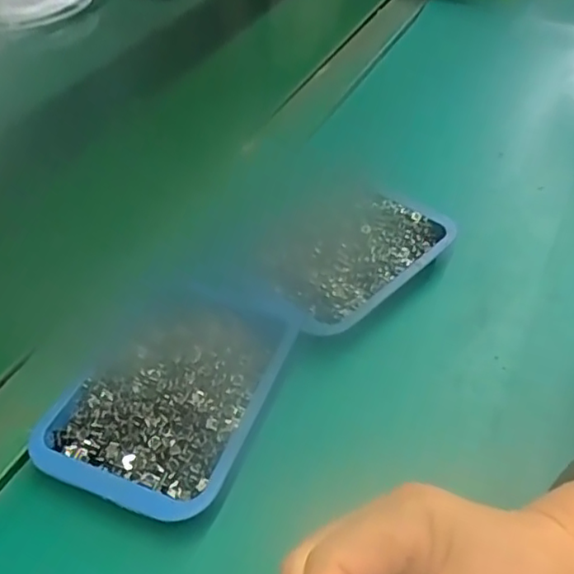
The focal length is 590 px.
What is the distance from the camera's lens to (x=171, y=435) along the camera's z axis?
1.095 ft

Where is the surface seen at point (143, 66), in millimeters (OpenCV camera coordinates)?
(-249, -384, 1035)

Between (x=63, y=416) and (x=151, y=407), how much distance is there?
0.198ft

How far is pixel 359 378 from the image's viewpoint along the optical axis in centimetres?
37.2

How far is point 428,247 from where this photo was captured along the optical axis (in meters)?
0.436

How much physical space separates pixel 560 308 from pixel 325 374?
0.591ft

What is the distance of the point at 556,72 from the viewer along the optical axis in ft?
2.410

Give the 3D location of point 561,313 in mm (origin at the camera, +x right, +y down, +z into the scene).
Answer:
(192, 19, 416)

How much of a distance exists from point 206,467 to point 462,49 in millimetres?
633

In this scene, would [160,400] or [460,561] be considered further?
[160,400]

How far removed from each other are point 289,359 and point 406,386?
7.6cm

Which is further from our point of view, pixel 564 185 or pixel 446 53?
pixel 564 185

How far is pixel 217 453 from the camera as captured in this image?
333 mm

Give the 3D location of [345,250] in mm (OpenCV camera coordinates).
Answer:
(42, -26, 425)

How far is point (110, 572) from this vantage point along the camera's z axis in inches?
12.97

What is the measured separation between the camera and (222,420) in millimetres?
344

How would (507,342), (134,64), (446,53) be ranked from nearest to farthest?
(507,342) → (446,53) → (134,64)

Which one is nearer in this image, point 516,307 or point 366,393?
point 366,393

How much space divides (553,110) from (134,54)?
2.206ft

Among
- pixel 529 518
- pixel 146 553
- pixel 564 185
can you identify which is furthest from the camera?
pixel 564 185

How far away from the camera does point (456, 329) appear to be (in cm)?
41.2

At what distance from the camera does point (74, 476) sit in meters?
0.322

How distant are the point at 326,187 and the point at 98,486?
2.673ft
